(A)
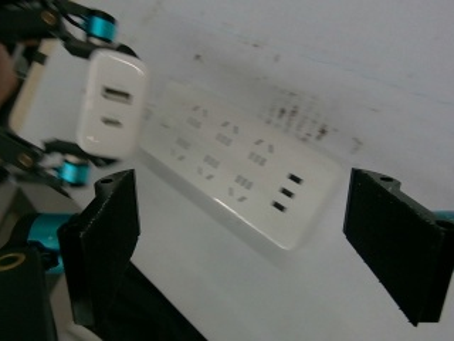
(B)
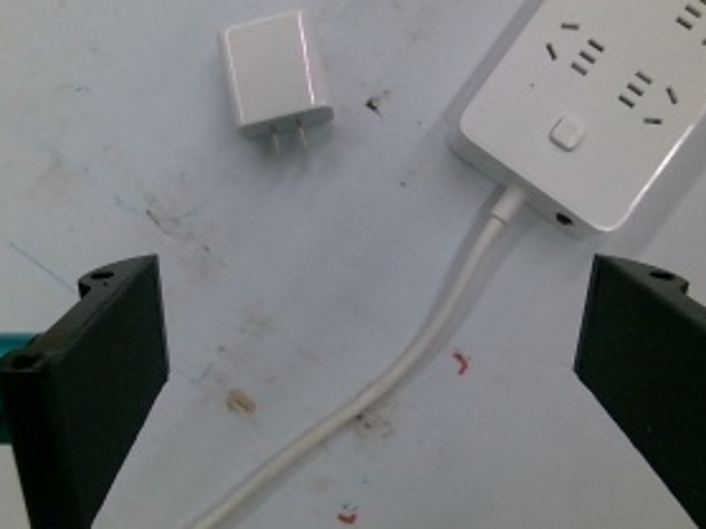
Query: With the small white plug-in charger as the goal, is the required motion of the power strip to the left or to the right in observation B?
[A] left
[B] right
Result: A
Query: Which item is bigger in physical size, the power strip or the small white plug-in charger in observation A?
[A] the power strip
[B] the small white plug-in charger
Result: A
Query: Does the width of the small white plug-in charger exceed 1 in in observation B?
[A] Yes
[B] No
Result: A
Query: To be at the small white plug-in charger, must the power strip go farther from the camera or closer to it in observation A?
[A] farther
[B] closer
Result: B
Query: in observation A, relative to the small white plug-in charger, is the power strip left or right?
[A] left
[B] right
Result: B
